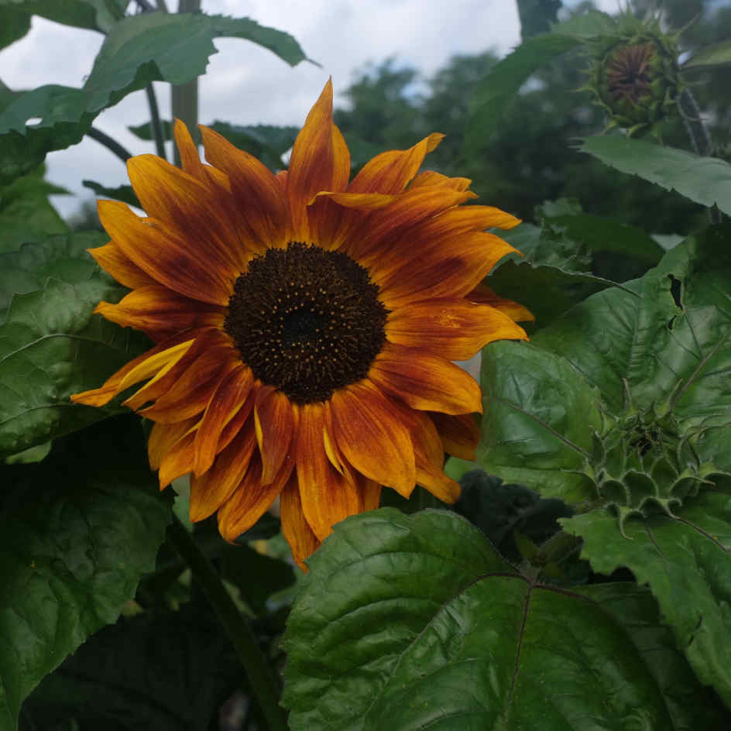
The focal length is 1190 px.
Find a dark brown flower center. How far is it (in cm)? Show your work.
Location: (306, 320)
Edges: (242, 274), (368, 367)
Size in the image = √((368 − 242)² + (367 − 274)²) = 157 px
Real size ≈ 5.5 cm
Depth = focal length × real size / size in the image = 1190 × 5.5 / 157 = 41.7 cm
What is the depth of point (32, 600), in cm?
38.4
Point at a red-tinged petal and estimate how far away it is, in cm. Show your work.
Location: (317, 163)
Edges: (300, 240), (331, 82)
Size in the image = √((331 − 300)² + (240 − 82)²) = 161 px
Real size ≈ 5.5 cm
Depth = focal length × real size / size in the image = 1190 × 5.5 / 161 = 40.7 cm
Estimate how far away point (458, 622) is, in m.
0.352
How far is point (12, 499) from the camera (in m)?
0.410
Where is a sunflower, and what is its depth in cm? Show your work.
Location: (304, 325)
Edges: (219, 135), (358, 511)
Size in the image = √((358 − 219)² + (511 − 135)²) = 401 px
Real size ≈ 13.6 cm
Depth = focal length × real size / size in the image = 1190 × 13.6 / 401 = 40.4 cm
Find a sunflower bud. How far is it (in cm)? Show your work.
Location: (646, 461)
Edges: (585, 461), (723, 472)
Size in the image = √((723 − 585)² + (472 − 461)²) = 138 px
Real size ≈ 4.2 cm
Depth = focal length × real size / size in the image = 1190 × 4.2 / 138 = 36.2 cm
